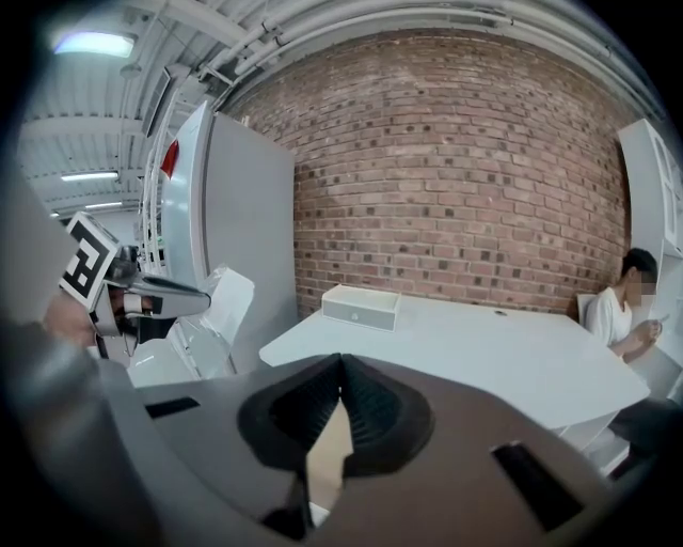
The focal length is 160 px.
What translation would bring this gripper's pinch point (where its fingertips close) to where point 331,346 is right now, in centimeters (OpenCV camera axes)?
(-2.3, 13.1, 28.6)

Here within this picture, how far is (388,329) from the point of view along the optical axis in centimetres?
44.8

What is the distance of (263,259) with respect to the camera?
69.4 cm

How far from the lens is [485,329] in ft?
1.415

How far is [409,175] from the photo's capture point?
642mm

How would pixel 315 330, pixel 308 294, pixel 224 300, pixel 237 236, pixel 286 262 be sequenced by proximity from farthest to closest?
pixel 308 294 → pixel 286 262 → pixel 237 236 → pixel 315 330 → pixel 224 300

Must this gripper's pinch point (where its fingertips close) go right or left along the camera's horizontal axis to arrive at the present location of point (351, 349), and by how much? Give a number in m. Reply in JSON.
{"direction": "right", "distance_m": 0.028}

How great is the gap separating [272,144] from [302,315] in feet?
3.333

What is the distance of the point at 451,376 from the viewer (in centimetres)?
27.7

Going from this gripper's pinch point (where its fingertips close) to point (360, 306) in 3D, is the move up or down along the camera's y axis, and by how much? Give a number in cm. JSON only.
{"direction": "down", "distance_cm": 4.0}

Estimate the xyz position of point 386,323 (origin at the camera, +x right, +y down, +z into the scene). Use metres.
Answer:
(0.126, 0.139, 0.446)

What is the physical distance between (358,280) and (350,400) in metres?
0.768

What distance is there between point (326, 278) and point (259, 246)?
0.406 m

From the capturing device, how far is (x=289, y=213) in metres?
0.831

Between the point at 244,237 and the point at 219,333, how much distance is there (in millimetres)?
530

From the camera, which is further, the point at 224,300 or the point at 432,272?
the point at 432,272

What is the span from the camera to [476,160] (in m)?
0.505

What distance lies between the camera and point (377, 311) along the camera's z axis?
0.449 m

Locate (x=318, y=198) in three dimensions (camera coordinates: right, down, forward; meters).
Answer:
(-0.136, -0.427, 0.844)

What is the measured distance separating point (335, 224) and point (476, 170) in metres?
0.734

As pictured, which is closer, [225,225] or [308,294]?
[225,225]

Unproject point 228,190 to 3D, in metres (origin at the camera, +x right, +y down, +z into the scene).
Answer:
(-0.417, -0.308, 0.479)

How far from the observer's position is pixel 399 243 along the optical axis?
2.390ft

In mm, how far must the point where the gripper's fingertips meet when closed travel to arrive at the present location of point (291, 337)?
368

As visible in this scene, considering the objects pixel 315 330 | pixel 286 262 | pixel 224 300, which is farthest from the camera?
pixel 286 262

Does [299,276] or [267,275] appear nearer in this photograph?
[267,275]

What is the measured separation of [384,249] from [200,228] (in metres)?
0.750
